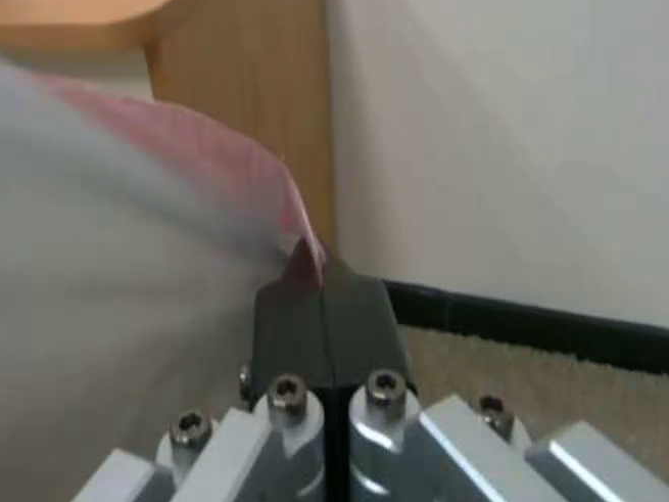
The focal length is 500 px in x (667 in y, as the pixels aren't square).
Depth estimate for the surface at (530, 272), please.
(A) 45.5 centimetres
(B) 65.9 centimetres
B
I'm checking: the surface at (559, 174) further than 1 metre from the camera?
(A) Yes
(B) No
B
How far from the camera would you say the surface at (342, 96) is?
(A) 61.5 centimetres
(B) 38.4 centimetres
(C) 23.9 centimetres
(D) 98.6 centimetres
A
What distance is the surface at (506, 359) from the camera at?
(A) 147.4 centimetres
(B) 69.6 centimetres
B
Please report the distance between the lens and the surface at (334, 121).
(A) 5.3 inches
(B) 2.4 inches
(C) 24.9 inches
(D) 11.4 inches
C
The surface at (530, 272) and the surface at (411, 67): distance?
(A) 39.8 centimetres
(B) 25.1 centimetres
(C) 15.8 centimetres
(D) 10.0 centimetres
B
